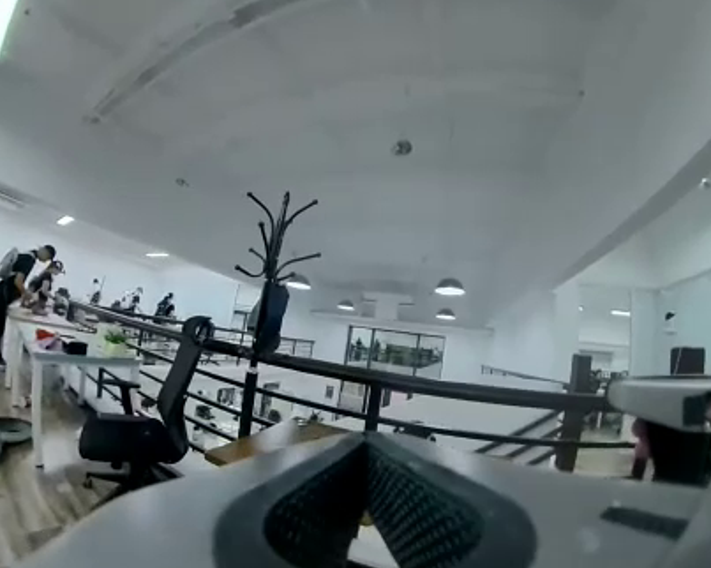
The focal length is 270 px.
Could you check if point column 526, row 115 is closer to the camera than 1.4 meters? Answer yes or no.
no
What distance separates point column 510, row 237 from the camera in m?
4.40 meters
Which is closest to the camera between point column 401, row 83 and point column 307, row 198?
point column 401, row 83
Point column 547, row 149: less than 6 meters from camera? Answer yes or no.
yes
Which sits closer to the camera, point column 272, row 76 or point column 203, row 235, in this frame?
point column 272, row 76
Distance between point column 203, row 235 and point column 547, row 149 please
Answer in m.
5.62 meters
